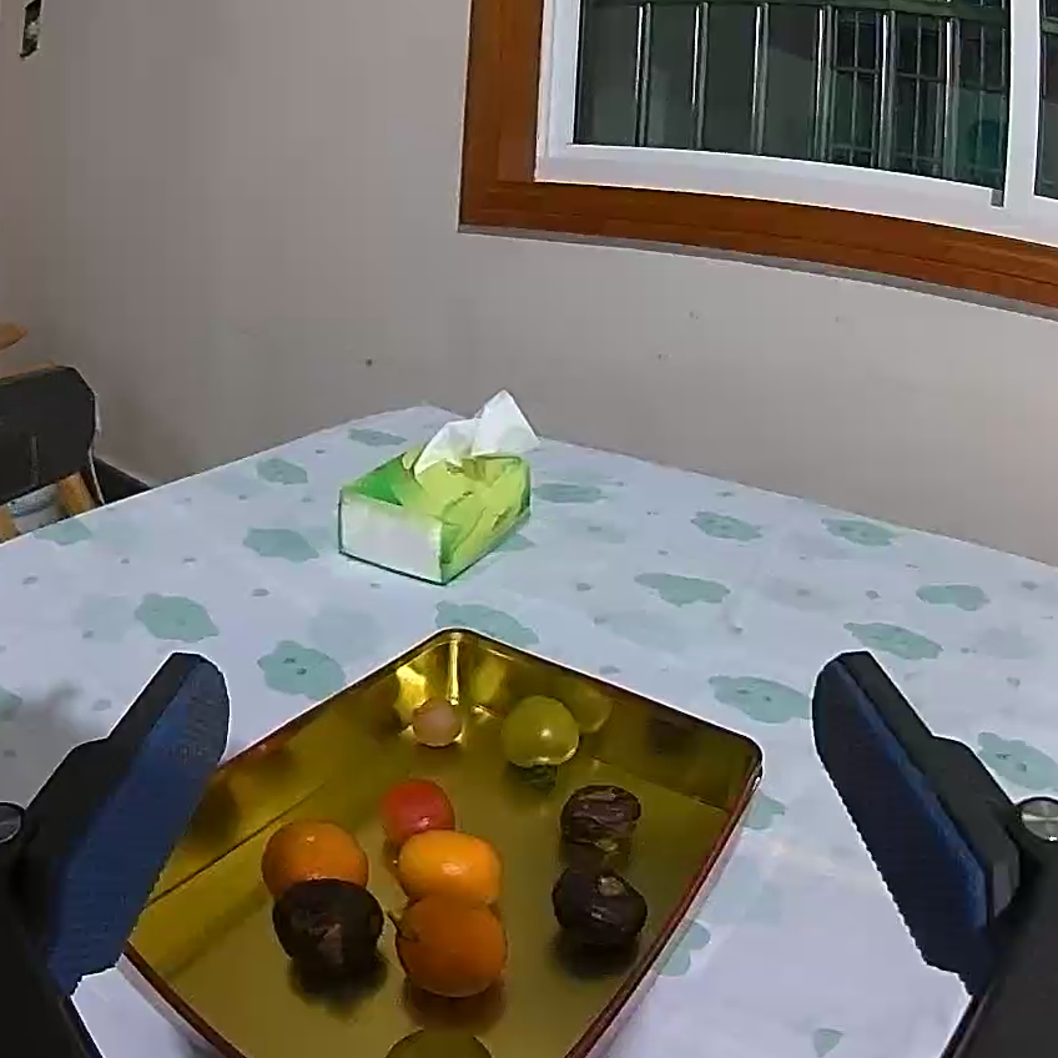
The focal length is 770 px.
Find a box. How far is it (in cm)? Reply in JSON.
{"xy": [433, 524], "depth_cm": 51.8}
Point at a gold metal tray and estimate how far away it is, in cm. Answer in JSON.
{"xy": [203, 941], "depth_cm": 23.4}
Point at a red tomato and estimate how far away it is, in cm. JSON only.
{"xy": [418, 806], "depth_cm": 29.1}
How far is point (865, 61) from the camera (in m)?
0.923
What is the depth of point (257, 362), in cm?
144.7
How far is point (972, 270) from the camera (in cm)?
74.1
